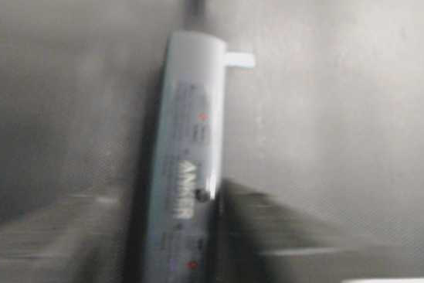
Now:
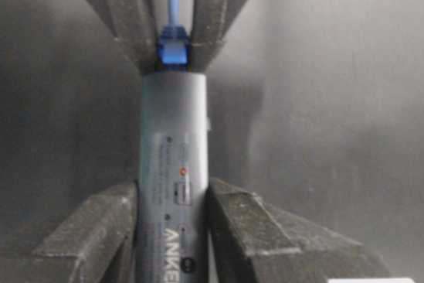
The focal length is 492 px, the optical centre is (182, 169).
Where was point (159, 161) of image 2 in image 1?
moved
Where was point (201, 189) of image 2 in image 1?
moved
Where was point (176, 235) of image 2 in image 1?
moved
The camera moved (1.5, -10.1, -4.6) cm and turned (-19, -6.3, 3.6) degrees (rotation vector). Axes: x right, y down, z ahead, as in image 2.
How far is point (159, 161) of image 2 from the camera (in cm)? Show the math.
In image 1: it moved, so can't triangulate
Estimated depth ≈ 14.6 cm
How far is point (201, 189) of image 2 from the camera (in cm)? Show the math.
In image 1: it moved, so can't triangulate
Estimated depth ≈ 14.6 cm
